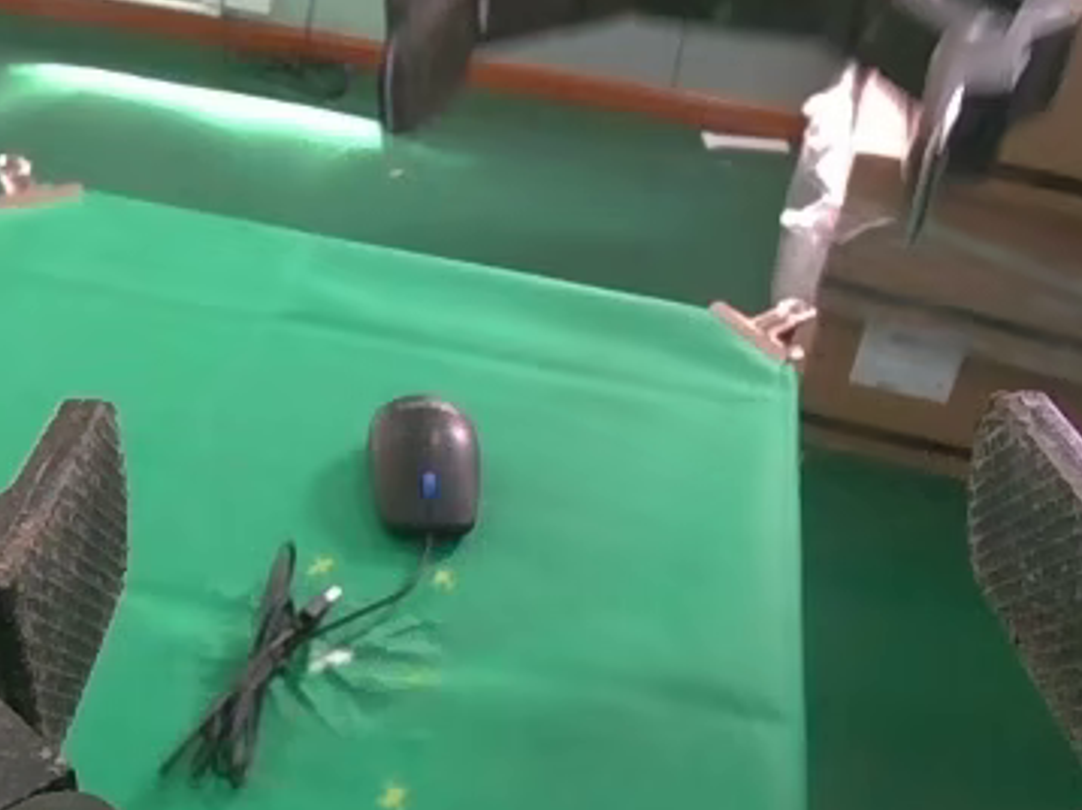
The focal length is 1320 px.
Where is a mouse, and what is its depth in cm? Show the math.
Pixel: (427, 460)
Endpoints: (423, 397), (423, 542)
Span in the image = 542 − 397 = 145 px
Actual span ≈ 6.1 cm
Depth = focal length × actual span ÷ span in the image = 1320 × 6.1 ÷ 145 = 55.5 cm
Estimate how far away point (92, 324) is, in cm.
64.0
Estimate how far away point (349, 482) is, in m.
0.574
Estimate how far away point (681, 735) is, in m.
0.487
